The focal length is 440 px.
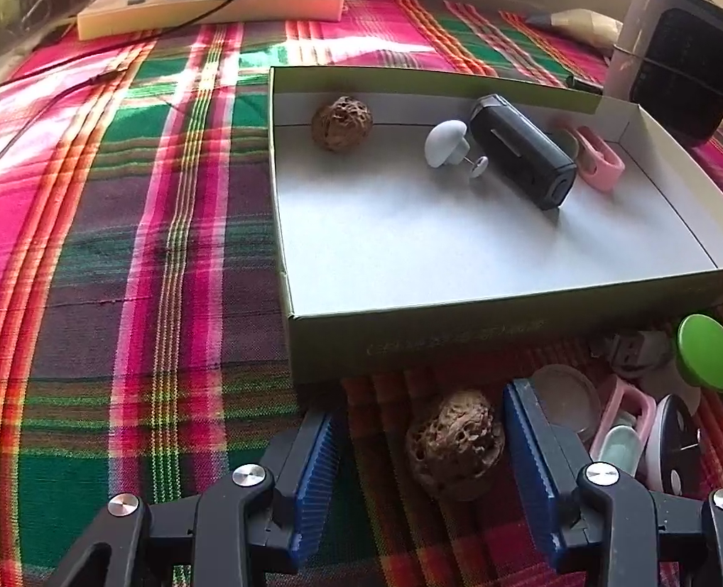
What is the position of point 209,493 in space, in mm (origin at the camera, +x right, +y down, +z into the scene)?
(-31, 39, 76)

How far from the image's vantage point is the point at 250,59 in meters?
0.266

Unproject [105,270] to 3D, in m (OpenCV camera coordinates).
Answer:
(-0.101, -0.008, 0.150)

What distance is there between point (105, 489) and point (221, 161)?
149mm

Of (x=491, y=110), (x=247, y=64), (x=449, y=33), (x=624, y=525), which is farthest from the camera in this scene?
(x=449, y=33)

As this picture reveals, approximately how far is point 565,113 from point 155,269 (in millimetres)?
242

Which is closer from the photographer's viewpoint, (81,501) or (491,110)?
(81,501)

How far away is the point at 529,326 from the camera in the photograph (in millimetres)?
129

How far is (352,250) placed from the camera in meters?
0.167

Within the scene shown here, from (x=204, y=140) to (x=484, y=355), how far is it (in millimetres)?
167

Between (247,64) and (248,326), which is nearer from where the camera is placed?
(248,326)

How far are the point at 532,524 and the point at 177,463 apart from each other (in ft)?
0.314

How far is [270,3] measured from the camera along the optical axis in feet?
1.029

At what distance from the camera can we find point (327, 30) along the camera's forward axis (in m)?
0.316

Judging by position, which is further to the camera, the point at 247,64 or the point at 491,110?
the point at 247,64

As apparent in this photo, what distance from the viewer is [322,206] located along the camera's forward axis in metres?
0.179

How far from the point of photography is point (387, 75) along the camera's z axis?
201 millimetres

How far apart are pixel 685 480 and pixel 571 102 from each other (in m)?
0.221

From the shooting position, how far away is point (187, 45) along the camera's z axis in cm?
28.3

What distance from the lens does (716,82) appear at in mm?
229

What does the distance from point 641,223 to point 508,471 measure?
0.168 metres

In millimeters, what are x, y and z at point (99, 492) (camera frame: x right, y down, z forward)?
(-80, 58, 103)

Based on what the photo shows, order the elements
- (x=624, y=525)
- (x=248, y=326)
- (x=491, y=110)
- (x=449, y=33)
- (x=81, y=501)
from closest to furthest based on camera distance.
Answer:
1. (x=624, y=525)
2. (x=81, y=501)
3. (x=248, y=326)
4. (x=491, y=110)
5. (x=449, y=33)
